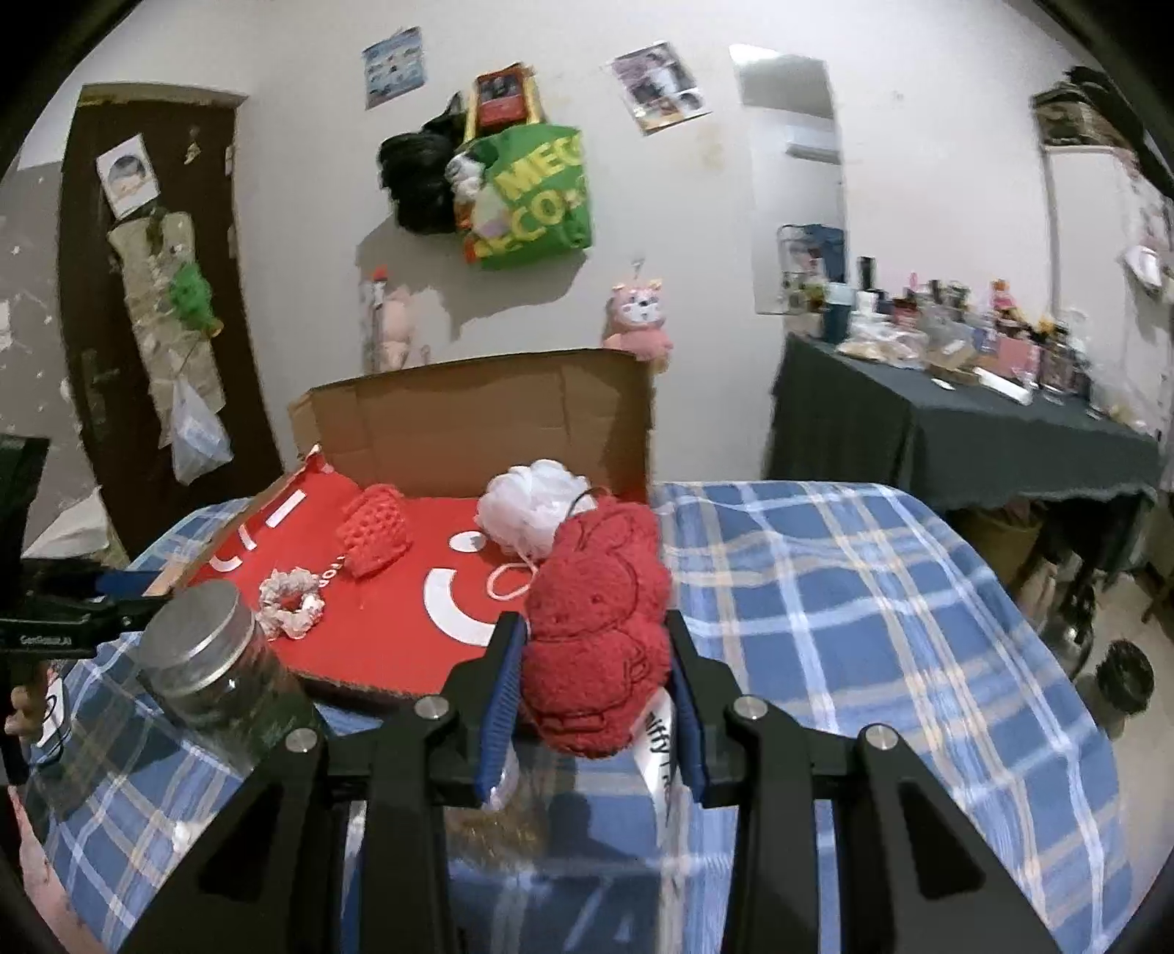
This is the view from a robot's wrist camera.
**Question:** Would the part of the blue plaid cloth at (845,607) survive a crop that discards the left half of the image?
**Answer:** Yes

**Question:** Of left or right, which half of the picture contains the part of the blue plaid cloth at (845,607)?
**Answer:** Right

